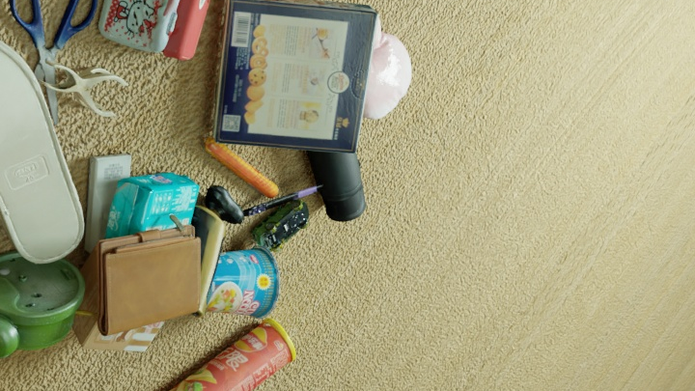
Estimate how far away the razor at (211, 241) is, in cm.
109.8
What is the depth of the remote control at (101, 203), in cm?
104.5
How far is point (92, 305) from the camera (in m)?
1.016
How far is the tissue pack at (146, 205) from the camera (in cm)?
105.6
